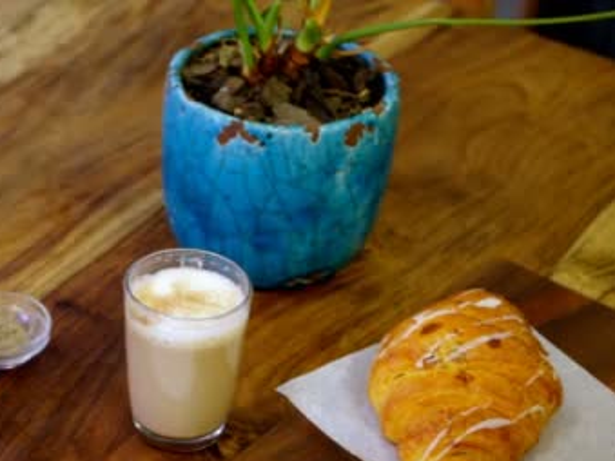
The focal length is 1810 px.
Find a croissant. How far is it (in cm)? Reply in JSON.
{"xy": [463, 389], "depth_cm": 97.8}
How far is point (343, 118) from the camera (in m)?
1.077
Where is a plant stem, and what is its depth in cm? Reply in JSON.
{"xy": [465, 22], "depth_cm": 102.1}
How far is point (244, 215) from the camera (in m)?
1.097
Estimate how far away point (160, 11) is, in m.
1.443
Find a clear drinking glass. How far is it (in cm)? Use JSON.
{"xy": [184, 343], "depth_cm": 98.2}
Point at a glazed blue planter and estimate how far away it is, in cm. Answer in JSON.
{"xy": [274, 182], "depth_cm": 107.7}
